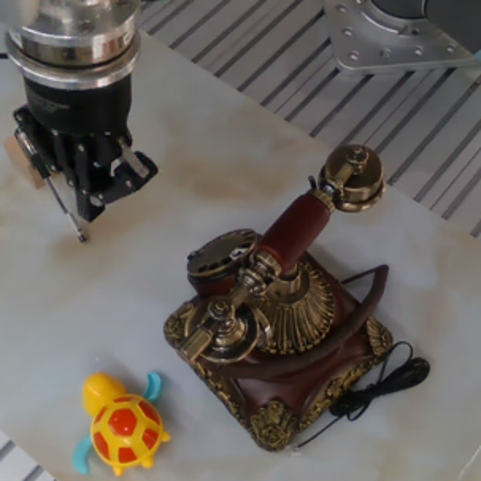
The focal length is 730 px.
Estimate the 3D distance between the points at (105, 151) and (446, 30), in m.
0.56
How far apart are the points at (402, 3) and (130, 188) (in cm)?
57.6
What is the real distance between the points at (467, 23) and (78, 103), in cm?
56.5
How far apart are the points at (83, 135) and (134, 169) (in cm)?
4.5
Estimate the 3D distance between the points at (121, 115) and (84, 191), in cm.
9.5
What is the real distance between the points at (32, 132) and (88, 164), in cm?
6.3
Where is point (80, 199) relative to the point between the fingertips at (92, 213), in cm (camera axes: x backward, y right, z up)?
2.6, -0.5, 1.1
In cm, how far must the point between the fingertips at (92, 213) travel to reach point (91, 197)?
3.3
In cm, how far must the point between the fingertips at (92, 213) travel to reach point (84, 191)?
4.6
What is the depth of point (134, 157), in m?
0.55
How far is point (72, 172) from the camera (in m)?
0.59
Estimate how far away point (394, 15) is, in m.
0.99
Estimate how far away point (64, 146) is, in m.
0.56
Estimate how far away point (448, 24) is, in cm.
91.2
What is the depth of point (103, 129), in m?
0.52
